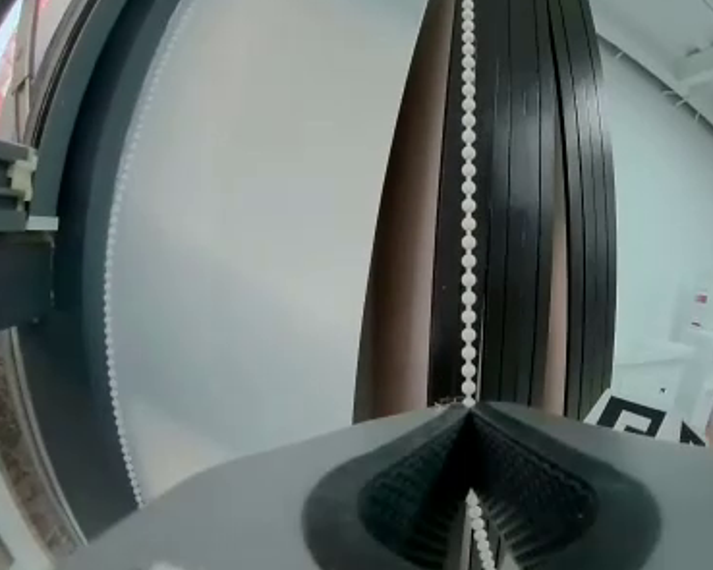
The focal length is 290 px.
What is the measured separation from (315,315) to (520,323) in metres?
0.33

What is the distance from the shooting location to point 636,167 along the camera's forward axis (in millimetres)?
1157

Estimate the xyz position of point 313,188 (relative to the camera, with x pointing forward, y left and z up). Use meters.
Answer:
(0.257, 0.039, 0.083)

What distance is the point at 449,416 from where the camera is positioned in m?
0.09

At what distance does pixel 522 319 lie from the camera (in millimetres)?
418

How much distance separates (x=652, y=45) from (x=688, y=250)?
156.9 centimetres

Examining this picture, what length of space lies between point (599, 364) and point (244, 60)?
71.1 cm

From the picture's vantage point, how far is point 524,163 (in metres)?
0.38

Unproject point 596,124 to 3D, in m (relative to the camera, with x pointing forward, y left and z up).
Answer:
(0.367, -0.421, 0.305)

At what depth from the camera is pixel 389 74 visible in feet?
0.79

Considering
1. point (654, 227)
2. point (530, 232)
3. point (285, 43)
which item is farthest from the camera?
point (654, 227)

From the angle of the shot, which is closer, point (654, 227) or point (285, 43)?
point (285, 43)

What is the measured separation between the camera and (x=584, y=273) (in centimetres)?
40.4

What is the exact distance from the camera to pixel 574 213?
0.39m

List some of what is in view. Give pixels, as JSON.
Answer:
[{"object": "bead chain", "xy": [470, 161]}]

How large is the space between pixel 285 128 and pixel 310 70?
0.199 feet

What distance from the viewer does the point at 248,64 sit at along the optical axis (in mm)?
240

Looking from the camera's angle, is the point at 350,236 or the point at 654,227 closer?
the point at 350,236
